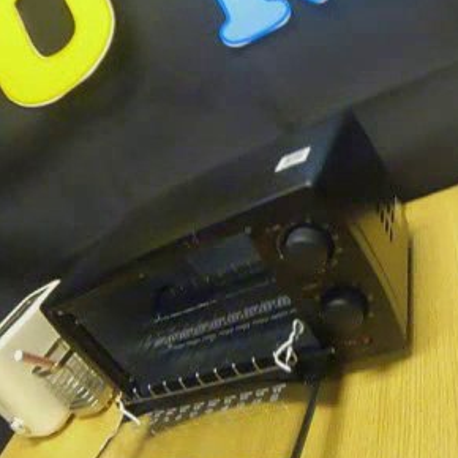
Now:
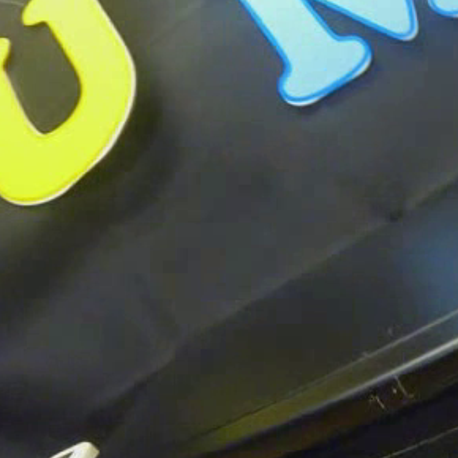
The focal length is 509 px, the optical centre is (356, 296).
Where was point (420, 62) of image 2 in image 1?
[329, 20]
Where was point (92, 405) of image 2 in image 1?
[64, 255]
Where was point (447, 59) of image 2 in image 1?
[351, 18]
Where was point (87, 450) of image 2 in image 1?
[56, 284]
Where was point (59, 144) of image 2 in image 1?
[56, 64]
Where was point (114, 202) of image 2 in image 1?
[96, 107]
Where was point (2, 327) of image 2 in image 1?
[2, 196]
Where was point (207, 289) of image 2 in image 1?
[157, 174]
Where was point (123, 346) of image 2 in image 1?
[94, 212]
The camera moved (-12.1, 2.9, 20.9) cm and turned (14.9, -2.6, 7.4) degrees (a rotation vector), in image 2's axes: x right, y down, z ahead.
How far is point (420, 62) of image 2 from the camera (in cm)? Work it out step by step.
In image 1: (329, 20)
Lens distortion: too large to triangulate
Depth ≈ 46.6 cm
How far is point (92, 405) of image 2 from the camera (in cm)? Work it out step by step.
In image 1: (64, 255)
Lens distortion: too large to triangulate
Depth ≈ 65.7 cm
